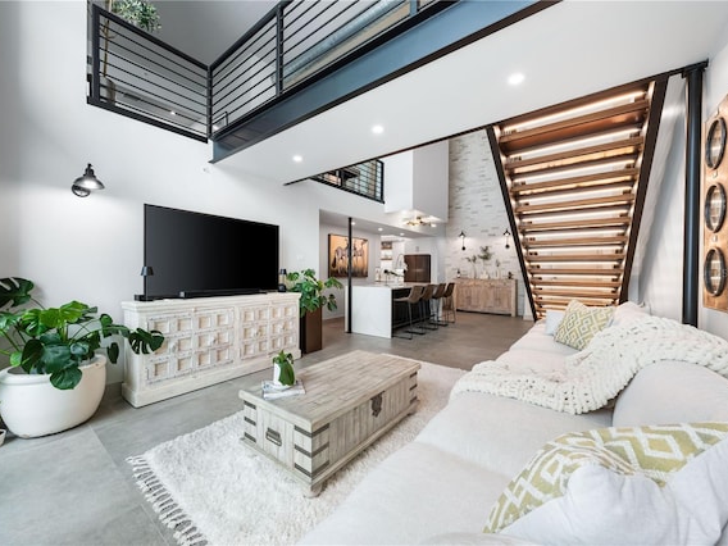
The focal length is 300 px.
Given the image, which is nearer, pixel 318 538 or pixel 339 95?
pixel 318 538

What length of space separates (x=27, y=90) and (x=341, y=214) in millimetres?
4058

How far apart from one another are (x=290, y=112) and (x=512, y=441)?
9.50ft

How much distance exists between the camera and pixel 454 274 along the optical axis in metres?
9.08

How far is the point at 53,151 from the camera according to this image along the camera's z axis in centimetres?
251

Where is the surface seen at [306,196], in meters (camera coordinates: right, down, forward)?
(-0.96, -1.27, 4.90)

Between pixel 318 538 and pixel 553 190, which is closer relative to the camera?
pixel 318 538

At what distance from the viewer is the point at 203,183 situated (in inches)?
139

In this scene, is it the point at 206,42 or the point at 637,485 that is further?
the point at 206,42

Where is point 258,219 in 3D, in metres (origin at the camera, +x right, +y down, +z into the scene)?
(-1.50, -0.75, 4.14)

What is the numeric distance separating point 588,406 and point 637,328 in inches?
21.7

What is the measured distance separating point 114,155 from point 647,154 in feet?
15.7

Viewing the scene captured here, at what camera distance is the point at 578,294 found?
4.22 meters

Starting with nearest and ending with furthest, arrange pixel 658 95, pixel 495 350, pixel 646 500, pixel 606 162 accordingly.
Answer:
pixel 646 500, pixel 658 95, pixel 606 162, pixel 495 350

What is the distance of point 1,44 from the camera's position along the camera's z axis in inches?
89.2

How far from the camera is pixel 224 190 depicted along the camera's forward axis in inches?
147

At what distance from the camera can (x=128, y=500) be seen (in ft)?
4.94

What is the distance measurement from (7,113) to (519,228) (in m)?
5.04

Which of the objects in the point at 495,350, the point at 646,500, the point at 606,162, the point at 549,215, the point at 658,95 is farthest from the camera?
the point at 495,350

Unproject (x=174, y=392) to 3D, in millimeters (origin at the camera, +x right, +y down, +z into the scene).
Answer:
(-1793, 1131, 2759)

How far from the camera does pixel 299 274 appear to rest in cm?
457

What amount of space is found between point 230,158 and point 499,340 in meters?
4.97

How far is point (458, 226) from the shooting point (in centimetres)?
901
